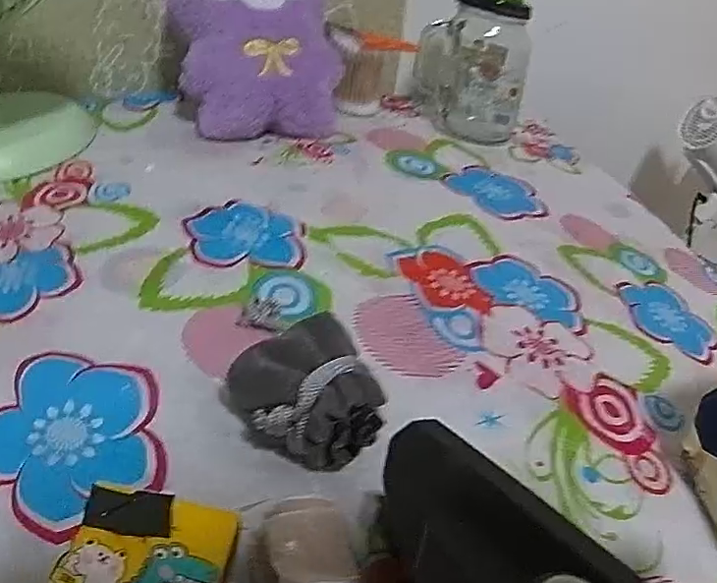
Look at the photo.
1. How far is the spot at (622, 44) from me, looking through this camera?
Seen from the camera, the spot at (622, 44) lies at a depth of 73.0 cm.
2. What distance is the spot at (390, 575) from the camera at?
The spot at (390, 575) appears at a camera distance of 19.3 cm.
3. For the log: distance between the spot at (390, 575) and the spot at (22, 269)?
In the real scene, the spot at (390, 575) and the spot at (22, 269) are separated by 25.3 cm, point to point.
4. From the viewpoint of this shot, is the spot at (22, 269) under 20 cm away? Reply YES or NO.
NO
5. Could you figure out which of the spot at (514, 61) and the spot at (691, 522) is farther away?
As for the spot at (514, 61) and the spot at (691, 522), the farther away is the spot at (514, 61).
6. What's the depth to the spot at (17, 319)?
Seen from the camera, the spot at (17, 319) lies at a depth of 26.8 cm.
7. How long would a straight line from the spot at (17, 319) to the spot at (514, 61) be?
distance from the spot at (17, 319) to the spot at (514, 61) is roughly 47.1 cm
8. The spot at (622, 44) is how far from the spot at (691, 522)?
The distance from the spot at (691, 522) to the spot at (622, 44) is 68.9 cm.
